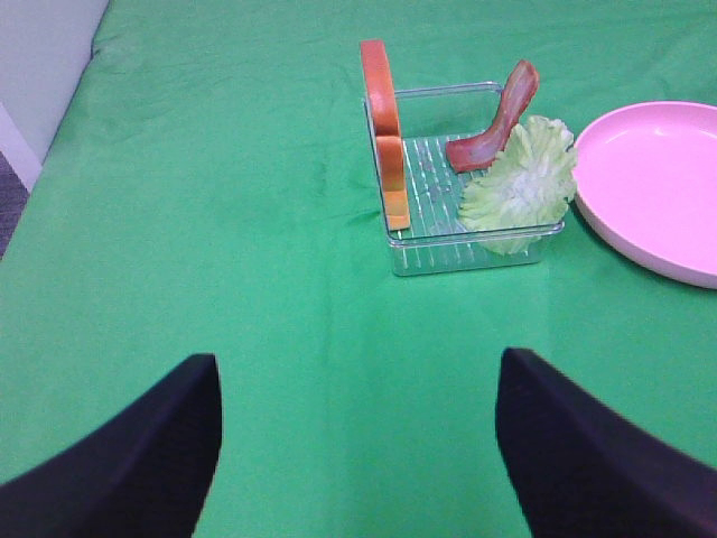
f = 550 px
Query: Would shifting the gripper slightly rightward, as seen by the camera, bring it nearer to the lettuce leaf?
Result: Yes
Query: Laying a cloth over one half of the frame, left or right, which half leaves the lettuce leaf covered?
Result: Right
